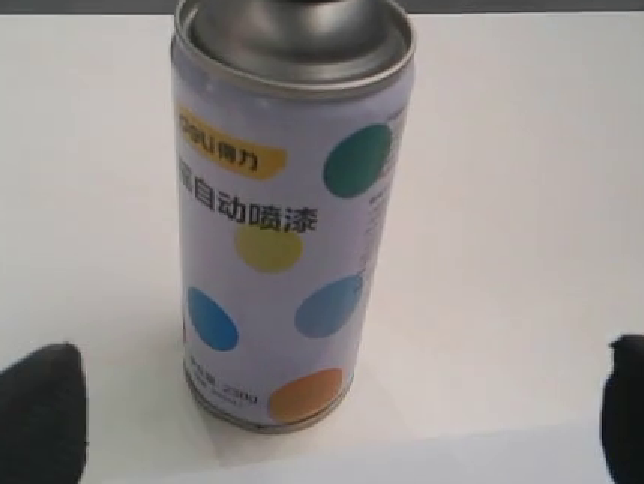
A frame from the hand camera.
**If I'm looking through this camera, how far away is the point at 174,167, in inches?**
approx. 13 inches

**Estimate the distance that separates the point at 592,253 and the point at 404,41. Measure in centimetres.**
approx. 18 centimetres

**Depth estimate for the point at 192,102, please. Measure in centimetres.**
approx. 17 centimetres

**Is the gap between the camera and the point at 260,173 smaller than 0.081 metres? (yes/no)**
no

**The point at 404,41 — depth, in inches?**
approx. 7 inches

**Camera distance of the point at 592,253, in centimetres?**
approx. 32 centimetres

